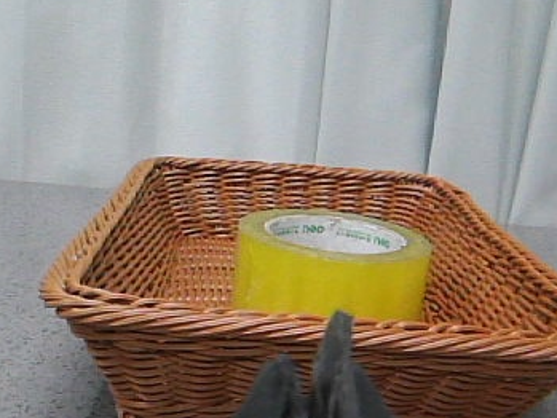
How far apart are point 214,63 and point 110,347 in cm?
49.4

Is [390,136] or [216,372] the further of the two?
[390,136]

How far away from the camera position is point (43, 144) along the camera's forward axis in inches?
30.88

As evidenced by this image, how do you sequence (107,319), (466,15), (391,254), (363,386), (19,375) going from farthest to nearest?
(466,15), (391,254), (19,375), (107,319), (363,386)

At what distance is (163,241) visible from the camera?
1.778ft

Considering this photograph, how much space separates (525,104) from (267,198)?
323 millimetres

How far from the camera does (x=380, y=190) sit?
61.9 centimetres

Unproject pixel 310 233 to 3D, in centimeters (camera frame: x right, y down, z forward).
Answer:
(1.9, 1.5, 47.5)

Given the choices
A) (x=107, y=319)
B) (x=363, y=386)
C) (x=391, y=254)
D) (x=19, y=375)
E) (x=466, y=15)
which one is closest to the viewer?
(x=363, y=386)

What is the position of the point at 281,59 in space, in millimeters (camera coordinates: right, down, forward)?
(3, -144, 764)

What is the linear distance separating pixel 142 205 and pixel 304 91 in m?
0.307

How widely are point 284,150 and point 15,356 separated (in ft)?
1.410

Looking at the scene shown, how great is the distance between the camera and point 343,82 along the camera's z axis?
2.519 ft

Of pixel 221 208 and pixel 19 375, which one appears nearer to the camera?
pixel 19 375

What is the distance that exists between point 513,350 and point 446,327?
27 mm

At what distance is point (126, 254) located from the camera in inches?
17.15

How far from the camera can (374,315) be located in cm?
40.2

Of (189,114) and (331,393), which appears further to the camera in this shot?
(189,114)

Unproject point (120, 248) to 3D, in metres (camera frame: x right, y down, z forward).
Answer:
(-0.085, 0.021, 0.425)

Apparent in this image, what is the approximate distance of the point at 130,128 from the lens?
30.82 inches

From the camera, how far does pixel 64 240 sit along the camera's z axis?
0.612 meters

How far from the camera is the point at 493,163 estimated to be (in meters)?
0.794

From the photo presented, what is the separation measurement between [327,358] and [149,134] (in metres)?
0.684
